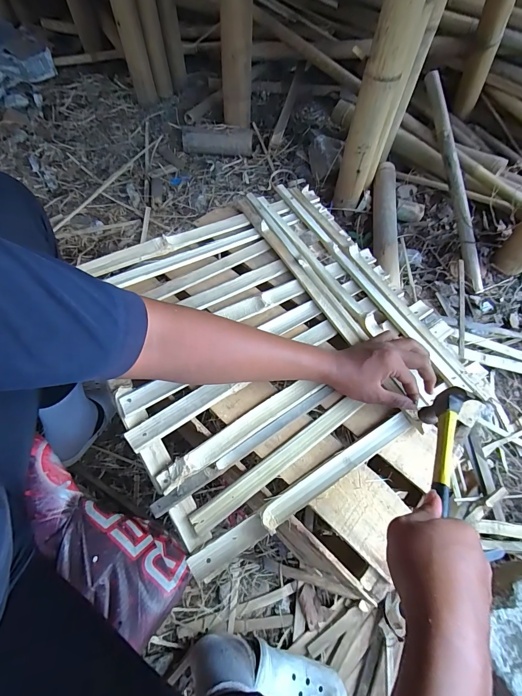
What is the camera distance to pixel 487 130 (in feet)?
4.447

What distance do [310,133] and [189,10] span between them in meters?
0.783

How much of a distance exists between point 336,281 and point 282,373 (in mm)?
236

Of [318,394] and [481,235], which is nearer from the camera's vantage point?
[318,394]

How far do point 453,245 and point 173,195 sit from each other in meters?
0.951

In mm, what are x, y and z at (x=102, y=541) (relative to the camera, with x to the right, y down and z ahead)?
(-227, 278, 470)

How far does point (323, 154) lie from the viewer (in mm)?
1154

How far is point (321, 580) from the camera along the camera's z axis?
0.658 meters

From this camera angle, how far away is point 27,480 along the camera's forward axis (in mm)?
483

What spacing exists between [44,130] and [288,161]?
0.937m

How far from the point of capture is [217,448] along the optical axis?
1.427 ft

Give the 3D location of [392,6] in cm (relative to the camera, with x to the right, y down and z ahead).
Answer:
(28.1, -73.1, 70.2)

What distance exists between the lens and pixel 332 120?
130.0cm

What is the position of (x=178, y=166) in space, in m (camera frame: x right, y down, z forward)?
(-0.299, -0.658, 1.191)

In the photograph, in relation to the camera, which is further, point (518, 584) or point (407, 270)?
point (407, 270)

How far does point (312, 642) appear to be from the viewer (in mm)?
611

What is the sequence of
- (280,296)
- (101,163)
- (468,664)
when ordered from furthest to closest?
(101,163)
(280,296)
(468,664)

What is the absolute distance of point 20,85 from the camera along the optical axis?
1.310 meters

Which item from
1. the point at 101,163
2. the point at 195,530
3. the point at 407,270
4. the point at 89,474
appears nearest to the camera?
the point at 195,530

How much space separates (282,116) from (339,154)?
358mm

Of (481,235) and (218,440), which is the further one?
(481,235)

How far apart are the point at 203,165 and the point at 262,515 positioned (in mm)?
1206

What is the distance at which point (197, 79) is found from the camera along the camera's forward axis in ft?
4.721
